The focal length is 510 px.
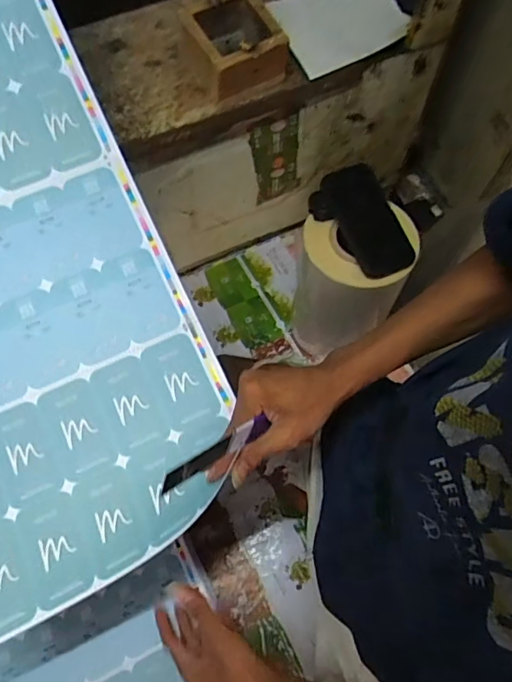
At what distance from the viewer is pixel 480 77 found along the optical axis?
2.963 ft

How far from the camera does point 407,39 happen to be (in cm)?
83.2

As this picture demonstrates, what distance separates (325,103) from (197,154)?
236 millimetres

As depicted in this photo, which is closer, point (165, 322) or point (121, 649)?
point (165, 322)

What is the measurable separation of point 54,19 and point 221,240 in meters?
0.559

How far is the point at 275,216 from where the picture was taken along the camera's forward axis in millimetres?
1052

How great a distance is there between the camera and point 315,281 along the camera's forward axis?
948 mm

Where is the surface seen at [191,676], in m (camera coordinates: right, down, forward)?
(-0.063, 0.327, 0.497)

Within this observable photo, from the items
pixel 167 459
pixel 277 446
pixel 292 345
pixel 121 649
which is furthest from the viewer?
pixel 292 345

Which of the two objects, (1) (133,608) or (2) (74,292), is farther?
(1) (133,608)

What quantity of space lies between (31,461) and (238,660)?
0.875ft

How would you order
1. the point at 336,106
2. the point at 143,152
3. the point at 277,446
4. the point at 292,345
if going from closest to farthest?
the point at 277,446 < the point at 143,152 < the point at 336,106 < the point at 292,345

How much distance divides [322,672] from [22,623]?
0.341 m

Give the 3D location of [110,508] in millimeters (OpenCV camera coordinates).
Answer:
(-137, 158, 480)

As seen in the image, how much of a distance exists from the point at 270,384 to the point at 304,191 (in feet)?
2.198

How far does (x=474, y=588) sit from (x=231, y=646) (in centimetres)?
23.0

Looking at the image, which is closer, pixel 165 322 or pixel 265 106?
pixel 165 322

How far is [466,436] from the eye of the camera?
1.116ft

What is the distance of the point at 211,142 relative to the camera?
0.824 meters

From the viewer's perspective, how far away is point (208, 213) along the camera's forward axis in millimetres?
973

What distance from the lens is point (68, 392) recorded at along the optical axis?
1.680 ft

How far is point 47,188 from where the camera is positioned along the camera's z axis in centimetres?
53.3

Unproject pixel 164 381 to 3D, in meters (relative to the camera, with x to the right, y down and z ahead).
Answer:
(-0.094, 0.042, 0.521)
